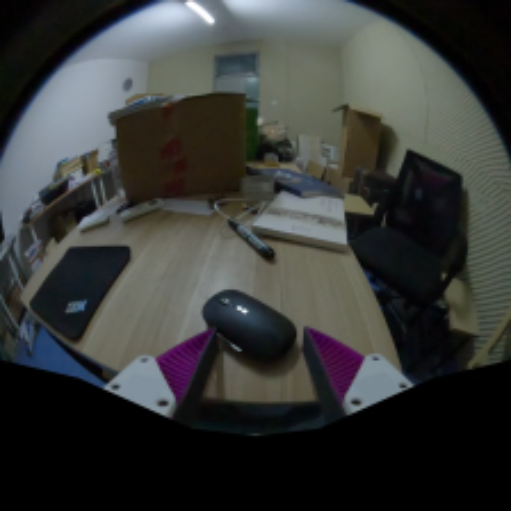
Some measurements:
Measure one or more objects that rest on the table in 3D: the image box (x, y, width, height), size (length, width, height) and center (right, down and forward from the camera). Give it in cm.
- black computer mouse: [203, 290, 94, 70], [9.4, 4.7, 3.4], [-0.9, 7.2, 18.9] cm

